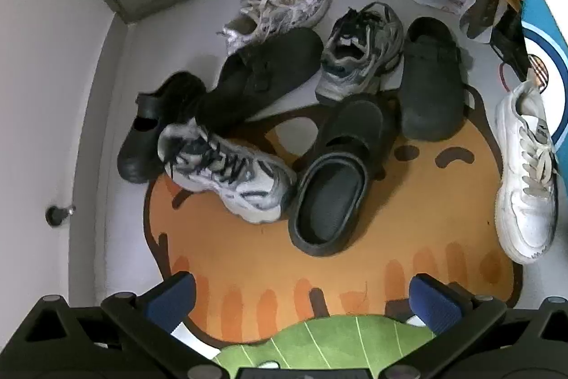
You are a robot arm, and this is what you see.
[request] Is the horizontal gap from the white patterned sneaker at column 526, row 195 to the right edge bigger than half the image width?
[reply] no
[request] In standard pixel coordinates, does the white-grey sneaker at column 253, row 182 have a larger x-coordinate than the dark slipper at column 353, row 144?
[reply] no
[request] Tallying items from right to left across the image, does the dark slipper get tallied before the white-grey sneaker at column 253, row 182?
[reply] yes
